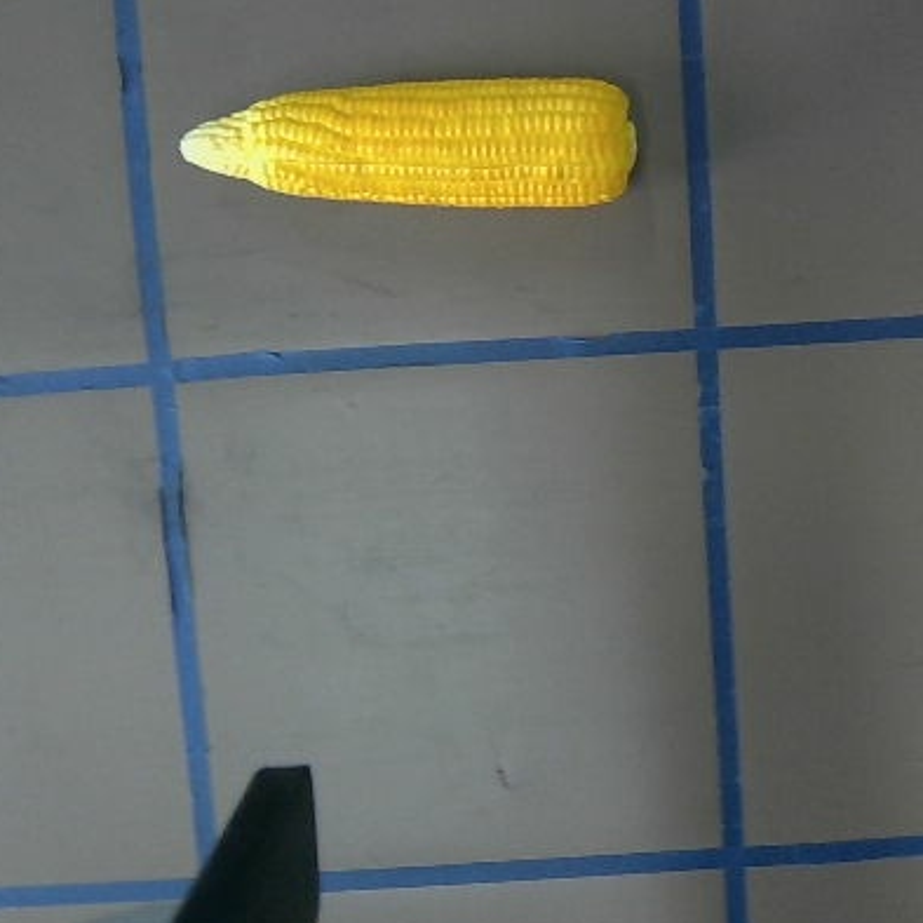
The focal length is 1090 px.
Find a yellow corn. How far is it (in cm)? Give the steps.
Location: (470, 144)
Edges: (182, 142), (635, 142)
Span in the image = 635 − 182 = 453 px
True span ≈ 18.4 cm
Depth = focal length × true span / span in the image = 1090 × 18.4 / 453 = 44.3 cm
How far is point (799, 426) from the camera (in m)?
0.479
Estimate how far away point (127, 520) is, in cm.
48.3
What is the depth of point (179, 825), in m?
0.496
